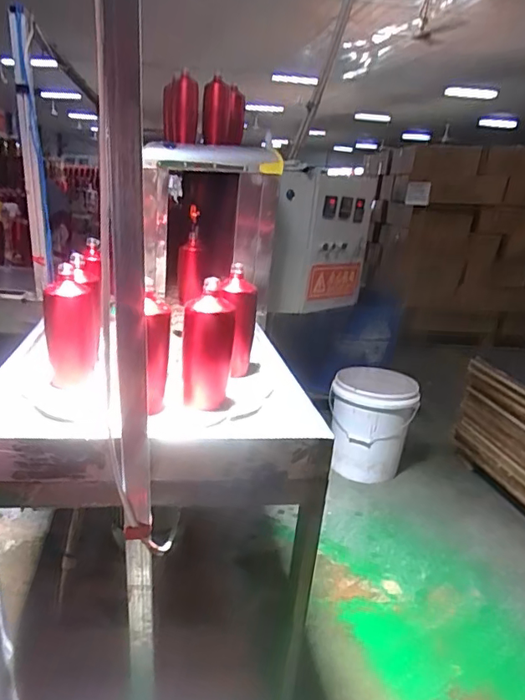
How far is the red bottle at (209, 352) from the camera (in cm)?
88.6
